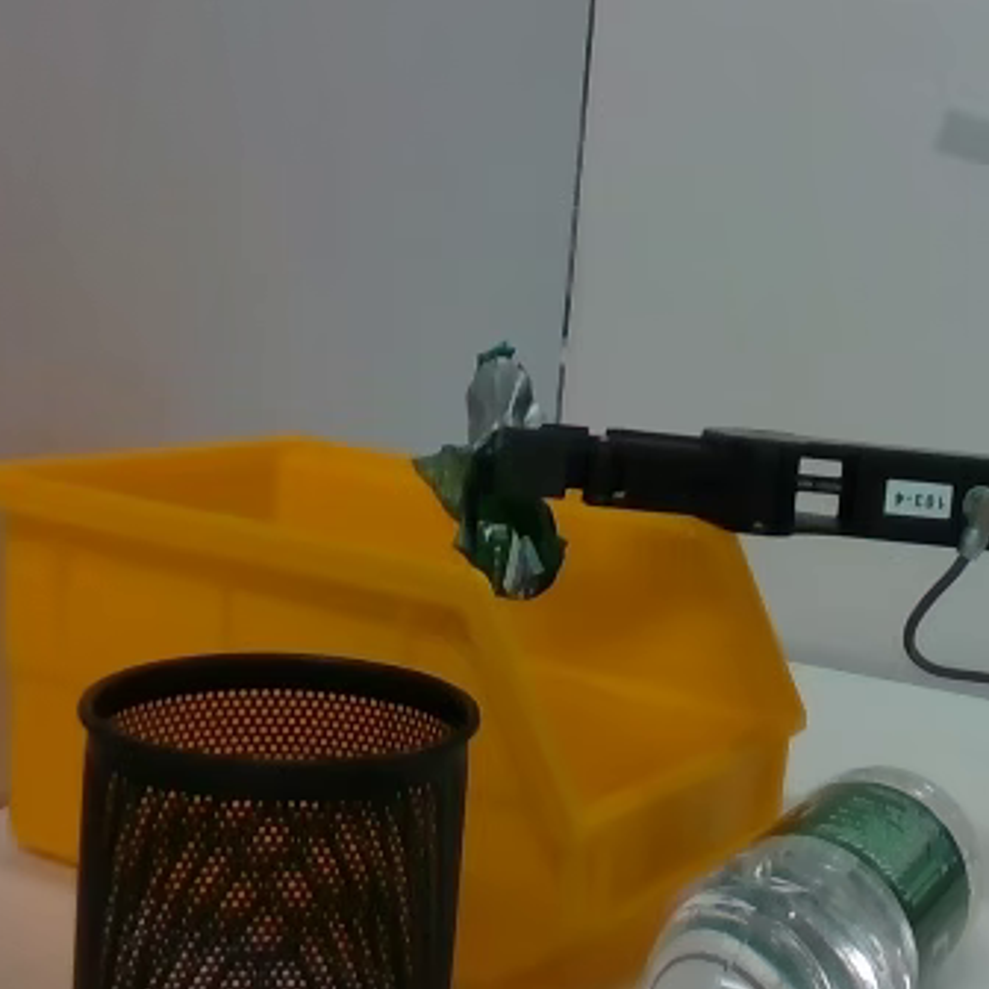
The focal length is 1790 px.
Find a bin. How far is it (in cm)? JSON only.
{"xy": [345, 587], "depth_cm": 47.3}
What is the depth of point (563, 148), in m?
0.885
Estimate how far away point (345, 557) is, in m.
0.469
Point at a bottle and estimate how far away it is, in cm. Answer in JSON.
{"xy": [784, 981], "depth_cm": 40.9}
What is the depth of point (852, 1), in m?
0.844
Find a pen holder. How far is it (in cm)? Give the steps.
Location: (269, 940)
Opposite edges: (76, 923), (455, 936)
Apparent span = √((455 - 76)² + (936 - 923)²) = 379 px
Real span ≈ 7.6 cm
Depth = focal length × real span / apparent span = 1790 × 7.6 / 379 = 35.9 cm
